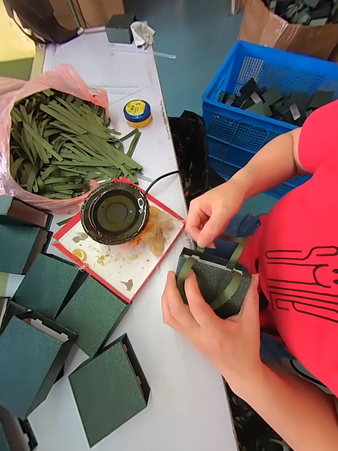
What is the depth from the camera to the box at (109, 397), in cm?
24.2
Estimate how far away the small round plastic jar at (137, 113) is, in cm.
42.1
